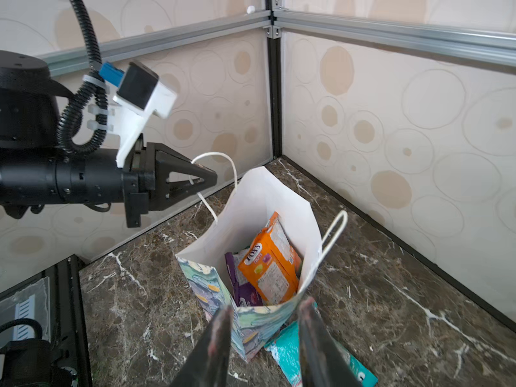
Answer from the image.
**Alignment to the teal packet, two components please: lateral and vertical. Report lengths in m.**
0.034 m right and 0.330 m down to line up with the teal packet.

**Along the approach axis, how far is the paper bag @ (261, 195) ahead of the jaws, in m?**
0.310 m forward.

**The paper bag sideways from the fingers: how far, in m?**
Approximately 0.007 m left.

**What's the distance from my viewpoint to the teal packet, in m?**
The teal packet sits about 0.402 m away.

